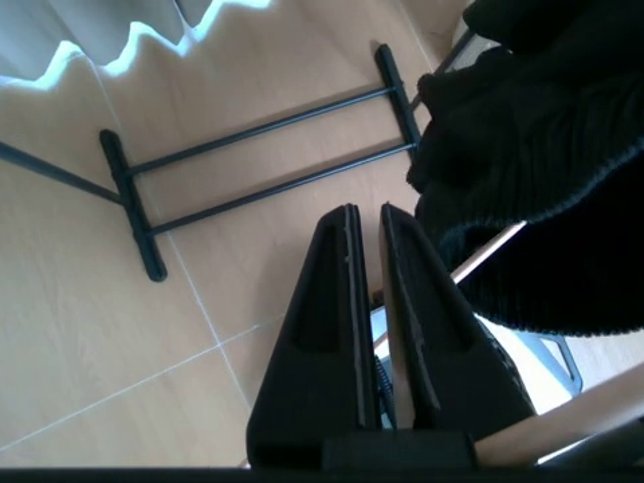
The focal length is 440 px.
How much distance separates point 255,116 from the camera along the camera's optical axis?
4.143ft

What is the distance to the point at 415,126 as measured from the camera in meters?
1.249

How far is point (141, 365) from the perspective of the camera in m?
1.152

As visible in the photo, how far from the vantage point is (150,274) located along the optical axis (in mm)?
1177

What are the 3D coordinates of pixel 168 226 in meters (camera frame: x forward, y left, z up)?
(1.205, 0.414, 0.042)

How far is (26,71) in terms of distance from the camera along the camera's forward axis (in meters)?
1.201

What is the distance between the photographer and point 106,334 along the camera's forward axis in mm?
1163

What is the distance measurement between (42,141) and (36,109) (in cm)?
9.4

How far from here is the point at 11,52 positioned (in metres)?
1.141

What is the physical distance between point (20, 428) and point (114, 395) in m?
0.236

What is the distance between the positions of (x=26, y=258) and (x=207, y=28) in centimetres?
80.9

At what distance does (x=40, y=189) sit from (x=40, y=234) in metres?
0.121

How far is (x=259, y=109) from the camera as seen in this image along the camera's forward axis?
4.154 ft

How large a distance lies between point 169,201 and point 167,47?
1.490 ft

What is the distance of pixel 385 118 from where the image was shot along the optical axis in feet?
4.190

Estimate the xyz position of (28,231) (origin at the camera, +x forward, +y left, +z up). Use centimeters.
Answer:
(119.5, 78.3, 2.7)

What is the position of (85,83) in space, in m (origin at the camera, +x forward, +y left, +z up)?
(1.252, 0.664, 0.445)

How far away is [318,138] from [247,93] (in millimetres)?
244
